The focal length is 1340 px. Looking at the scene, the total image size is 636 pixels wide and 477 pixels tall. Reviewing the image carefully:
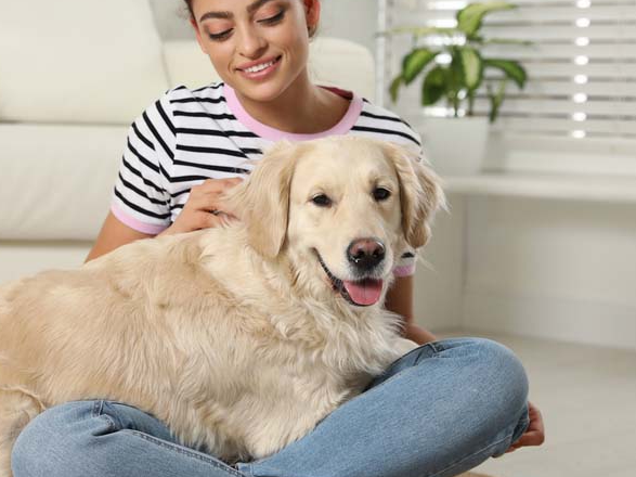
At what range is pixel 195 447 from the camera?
6.23ft

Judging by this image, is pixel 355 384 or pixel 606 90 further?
pixel 606 90

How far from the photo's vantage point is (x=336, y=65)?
3455 millimetres

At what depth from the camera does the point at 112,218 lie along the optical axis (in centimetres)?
226

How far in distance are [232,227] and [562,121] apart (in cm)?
248

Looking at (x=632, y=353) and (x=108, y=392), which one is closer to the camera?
(x=108, y=392)

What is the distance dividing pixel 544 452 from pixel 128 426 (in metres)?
1.12

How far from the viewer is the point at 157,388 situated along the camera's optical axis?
6.12 ft

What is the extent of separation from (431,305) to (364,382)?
2.32 m

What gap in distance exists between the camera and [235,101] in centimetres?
226

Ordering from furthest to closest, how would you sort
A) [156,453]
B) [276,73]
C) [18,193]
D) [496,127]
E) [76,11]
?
1. [496,127]
2. [76,11]
3. [18,193]
4. [276,73]
5. [156,453]

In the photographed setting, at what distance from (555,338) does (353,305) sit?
239cm

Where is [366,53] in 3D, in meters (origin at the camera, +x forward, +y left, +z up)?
(3.57, -0.13, 0.49)

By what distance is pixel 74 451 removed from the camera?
1728 mm

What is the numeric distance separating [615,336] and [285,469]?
2.38 m

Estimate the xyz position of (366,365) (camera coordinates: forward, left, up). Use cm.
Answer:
(196, -7, -19)

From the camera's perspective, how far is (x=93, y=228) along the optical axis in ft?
9.83

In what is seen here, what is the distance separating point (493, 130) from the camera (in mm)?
4400

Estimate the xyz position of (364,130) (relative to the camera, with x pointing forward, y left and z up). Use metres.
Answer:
(2.23, -0.08, 0.18)

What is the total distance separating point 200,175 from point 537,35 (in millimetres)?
2325

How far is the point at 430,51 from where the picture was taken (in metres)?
4.28

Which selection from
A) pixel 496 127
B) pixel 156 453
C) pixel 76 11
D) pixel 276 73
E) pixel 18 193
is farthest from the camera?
pixel 496 127
